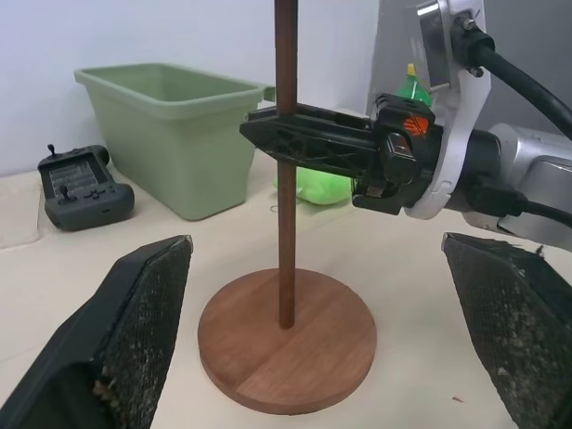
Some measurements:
**Question:** As seen in the photo, which lies farther from the camera: the spot at (99, 217) or the spot at (158, 377)?
**Answer:** spot at (99, 217)

**Question:** Could you check which is nearer to the camera, the spot at (368, 378) or the black game controller at pixel (80, 184)?
**Answer:** spot at (368, 378)

**Question:** From where the camera stands, is the spot at (225, 164) or the spot at (394, 346) closer?
**Answer:** spot at (394, 346)

**Question:** Which one's nearer, the spot at (203, 294) or the spot at (507, 311)?
**Answer:** spot at (507, 311)

